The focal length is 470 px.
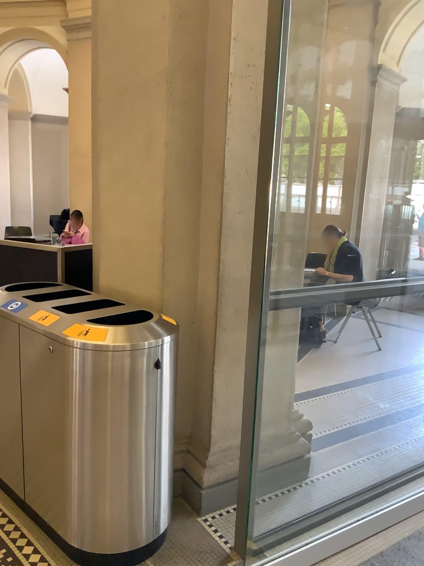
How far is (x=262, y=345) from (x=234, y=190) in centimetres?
74

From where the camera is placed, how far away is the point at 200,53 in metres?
2.16

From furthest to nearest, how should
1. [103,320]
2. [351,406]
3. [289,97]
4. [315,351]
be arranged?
[315,351]
[351,406]
[289,97]
[103,320]

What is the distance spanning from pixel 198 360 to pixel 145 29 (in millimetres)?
1607

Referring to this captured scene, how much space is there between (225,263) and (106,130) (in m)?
0.95

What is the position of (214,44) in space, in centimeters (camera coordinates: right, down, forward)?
(1, -105, 210)

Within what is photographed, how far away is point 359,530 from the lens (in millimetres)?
2168

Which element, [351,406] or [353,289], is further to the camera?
[351,406]

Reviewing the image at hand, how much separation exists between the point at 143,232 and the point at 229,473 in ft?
4.19

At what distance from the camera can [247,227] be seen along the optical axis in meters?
2.22

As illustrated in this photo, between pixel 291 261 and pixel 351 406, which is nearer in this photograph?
pixel 291 261

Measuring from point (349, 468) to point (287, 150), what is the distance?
1849 mm

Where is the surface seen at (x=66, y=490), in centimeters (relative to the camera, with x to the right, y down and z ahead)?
(-59, 85, 191)

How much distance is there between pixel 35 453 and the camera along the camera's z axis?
2072 mm

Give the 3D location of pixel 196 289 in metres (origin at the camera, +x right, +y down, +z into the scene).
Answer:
(-0.08, 0.04, 2.36)

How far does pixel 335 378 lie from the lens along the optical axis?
4.14 m

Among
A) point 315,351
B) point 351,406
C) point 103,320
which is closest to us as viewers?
point 103,320

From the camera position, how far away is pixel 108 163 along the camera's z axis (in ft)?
8.11

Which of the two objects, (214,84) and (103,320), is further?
(214,84)

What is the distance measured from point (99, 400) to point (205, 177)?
3.66 ft

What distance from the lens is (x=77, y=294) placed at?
250 cm

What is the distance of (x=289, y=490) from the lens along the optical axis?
2537mm

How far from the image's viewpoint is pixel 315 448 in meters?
2.99
